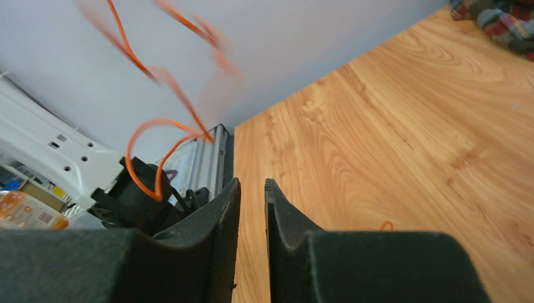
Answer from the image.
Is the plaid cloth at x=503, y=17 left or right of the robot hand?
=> Right
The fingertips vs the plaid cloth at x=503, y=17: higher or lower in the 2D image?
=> Lower
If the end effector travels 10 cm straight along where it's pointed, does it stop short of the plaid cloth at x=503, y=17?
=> Yes
